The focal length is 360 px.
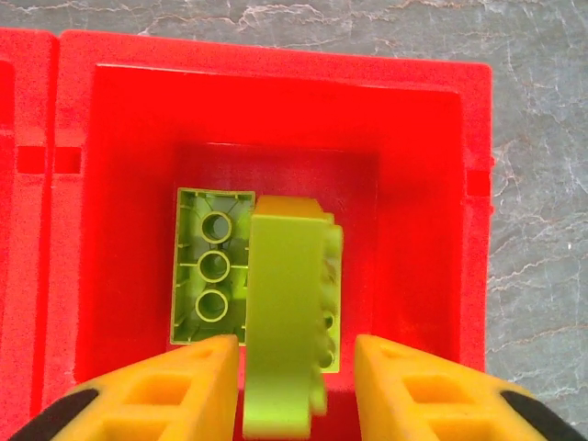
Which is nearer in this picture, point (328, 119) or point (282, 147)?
point (328, 119)

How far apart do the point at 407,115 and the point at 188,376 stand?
95mm

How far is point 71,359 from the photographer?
0.298 ft

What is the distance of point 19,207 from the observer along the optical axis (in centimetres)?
9.2

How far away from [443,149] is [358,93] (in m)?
0.031

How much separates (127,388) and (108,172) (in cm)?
6.1

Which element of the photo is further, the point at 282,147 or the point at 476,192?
the point at 282,147

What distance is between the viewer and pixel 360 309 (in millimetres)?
174

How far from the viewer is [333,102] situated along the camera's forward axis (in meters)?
0.111

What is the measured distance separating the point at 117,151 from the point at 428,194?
0.325ft

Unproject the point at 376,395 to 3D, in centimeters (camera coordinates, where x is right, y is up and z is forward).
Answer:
(1.6, -3.6, 7.2)

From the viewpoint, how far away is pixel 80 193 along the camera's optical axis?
3.62 inches

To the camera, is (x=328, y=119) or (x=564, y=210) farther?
(x=564, y=210)

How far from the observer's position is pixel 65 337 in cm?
9.1

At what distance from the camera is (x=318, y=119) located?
12.9cm

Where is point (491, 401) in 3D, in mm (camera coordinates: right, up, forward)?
(33, -31, 61)

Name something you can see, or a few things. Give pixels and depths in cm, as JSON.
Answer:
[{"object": "lime green lego", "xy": [285, 312], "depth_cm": 8.6}]

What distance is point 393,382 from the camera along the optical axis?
6.7 centimetres
